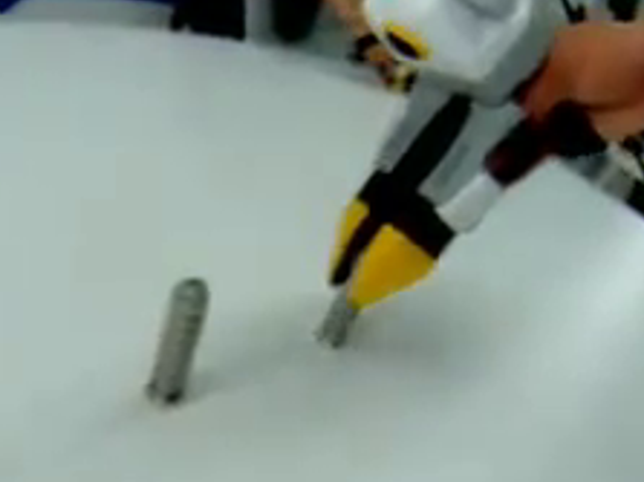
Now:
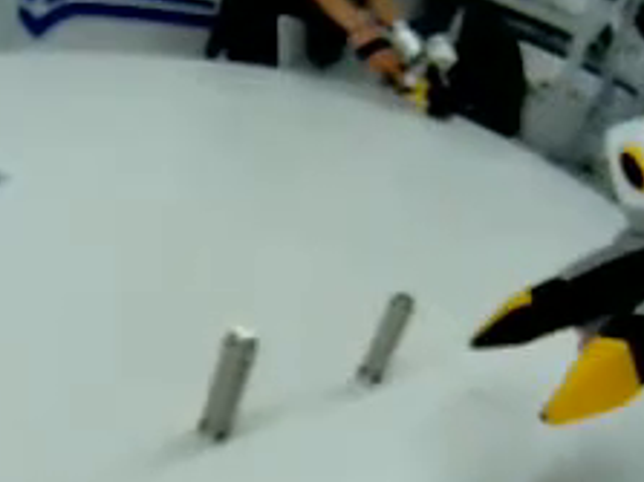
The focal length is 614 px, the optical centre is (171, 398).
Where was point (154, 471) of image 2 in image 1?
[96, 437]
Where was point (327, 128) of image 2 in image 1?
[291, 98]
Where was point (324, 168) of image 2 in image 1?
[287, 136]
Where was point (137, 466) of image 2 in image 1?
[78, 431]
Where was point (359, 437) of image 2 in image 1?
[319, 401]
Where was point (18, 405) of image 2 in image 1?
out of view
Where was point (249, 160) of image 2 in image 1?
[209, 126]
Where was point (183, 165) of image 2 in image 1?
[140, 131]
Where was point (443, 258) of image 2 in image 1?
hidden
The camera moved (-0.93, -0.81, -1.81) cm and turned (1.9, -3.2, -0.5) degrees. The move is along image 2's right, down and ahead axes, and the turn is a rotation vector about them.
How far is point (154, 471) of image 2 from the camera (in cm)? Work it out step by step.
In image 1: (96, 437)
Lens distortion: small
Without the rotation = (96, 437) rotated by (-1.9, 3.2, 0.5) degrees = (130, 457)
Shift in x = 130 - 154 = -24 px
Pixels from centre = 130 - 171 = -41 px
Depth = (focal length * move right - pixels from centre * move ahead) / shift = (614 * (-0.93) - (-41) * (-1.81)) / (-24) = (-571.02 - 74.21) / (-24) = -645.23 / (-24) = 26.9 cm
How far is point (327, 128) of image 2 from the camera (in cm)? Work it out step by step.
In image 1: (291, 98)
Lens distortion: too large to triangulate
Depth by eye: about 87.4 cm
